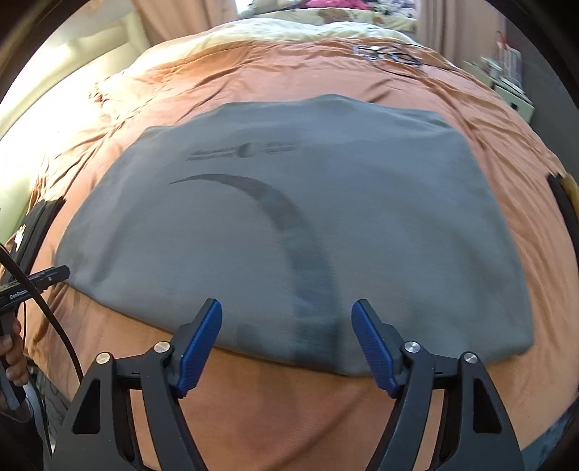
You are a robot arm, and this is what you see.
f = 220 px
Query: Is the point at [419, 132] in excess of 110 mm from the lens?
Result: Yes.
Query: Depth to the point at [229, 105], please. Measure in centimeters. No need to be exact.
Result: 35 cm.
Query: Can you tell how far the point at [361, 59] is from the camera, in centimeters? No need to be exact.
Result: 47 cm.
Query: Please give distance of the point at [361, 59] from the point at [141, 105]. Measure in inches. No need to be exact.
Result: 31 in.
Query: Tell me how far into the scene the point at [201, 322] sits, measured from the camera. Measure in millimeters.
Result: 92 mm.
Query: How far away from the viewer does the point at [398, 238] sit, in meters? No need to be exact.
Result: 0.17 m.
